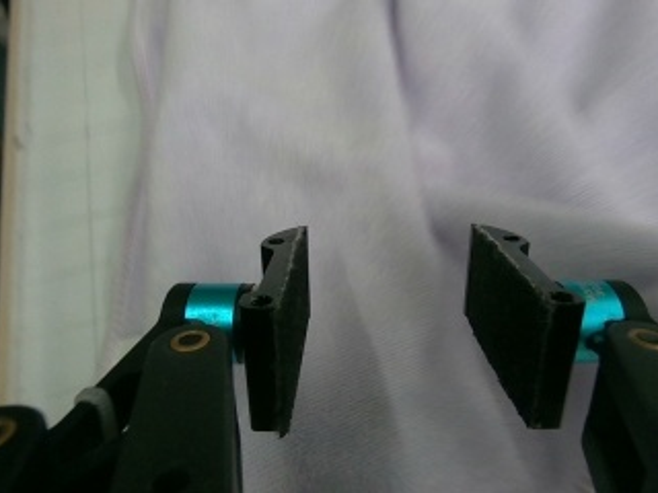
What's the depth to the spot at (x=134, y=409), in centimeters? Roughly 5.6 cm
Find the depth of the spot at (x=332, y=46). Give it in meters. Roughly 0.191 m
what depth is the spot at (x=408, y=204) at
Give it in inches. Roughly 6.1 in
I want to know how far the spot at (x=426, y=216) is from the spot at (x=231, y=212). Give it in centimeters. Roughly 6.8 cm
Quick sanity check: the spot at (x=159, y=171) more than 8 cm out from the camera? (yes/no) Yes
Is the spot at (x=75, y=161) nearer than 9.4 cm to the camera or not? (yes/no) No
